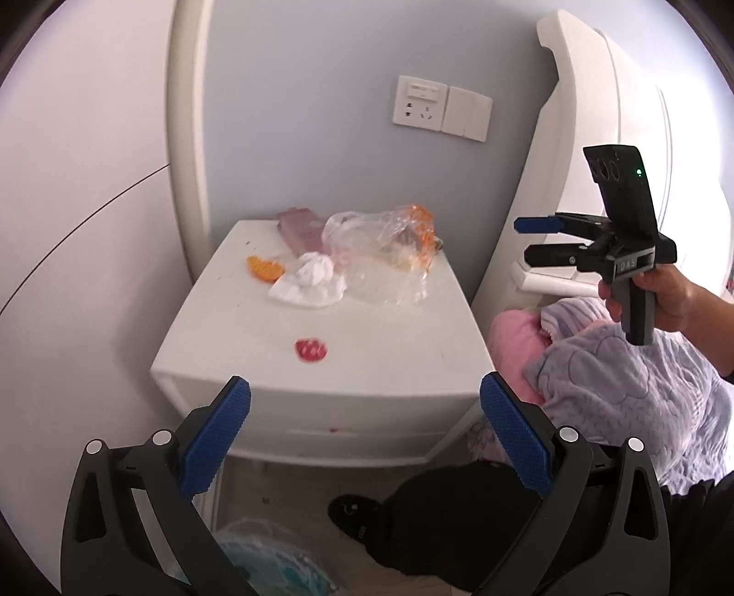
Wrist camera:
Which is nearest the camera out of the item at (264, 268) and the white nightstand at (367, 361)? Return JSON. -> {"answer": "white nightstand"}
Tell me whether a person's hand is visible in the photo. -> Yes, a hand is holding a black gripper on the right.
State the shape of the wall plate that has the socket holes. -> Square with rounded corners
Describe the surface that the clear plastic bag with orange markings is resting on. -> White bedside table top
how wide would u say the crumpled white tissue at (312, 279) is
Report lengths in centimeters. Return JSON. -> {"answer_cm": 6.9}
